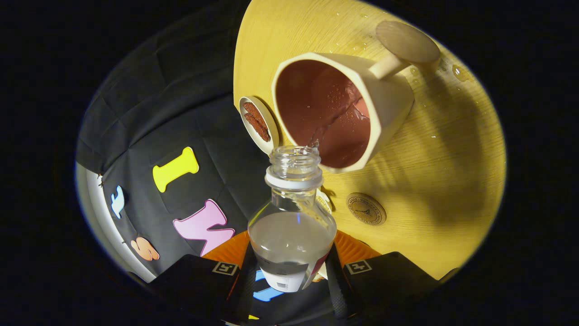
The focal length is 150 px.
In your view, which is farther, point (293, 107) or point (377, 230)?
point (377, 230)

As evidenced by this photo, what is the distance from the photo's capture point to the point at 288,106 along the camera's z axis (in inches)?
4.09

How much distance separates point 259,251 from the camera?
0.084 metres

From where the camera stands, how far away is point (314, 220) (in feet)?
0.291

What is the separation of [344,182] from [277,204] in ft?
0.708

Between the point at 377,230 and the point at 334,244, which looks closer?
the point at 334,244

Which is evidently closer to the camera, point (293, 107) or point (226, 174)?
point (293, 107)

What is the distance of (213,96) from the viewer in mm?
726

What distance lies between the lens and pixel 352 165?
2.89 inches

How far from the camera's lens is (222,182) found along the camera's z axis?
640 millimetres

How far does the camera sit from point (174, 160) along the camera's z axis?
0.612 m

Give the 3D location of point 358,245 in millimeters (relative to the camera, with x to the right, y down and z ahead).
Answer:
(51, 68, 93)

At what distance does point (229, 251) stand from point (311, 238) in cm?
6.2

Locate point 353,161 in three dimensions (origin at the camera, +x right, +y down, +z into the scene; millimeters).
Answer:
(33, -4, 77)

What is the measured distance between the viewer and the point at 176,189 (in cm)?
57.9

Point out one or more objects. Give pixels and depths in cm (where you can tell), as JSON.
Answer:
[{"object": "light wooden table", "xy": [452, 172]}, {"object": "cream cup", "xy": [389, 104], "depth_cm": 4.9}, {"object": "small round dish", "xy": [258, 121]}, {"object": "clear plastic bottle", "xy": [292, 226]}, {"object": "small stamped wooden disc", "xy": [366, 208], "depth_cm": 25.0}]

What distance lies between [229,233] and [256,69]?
28.44 inches
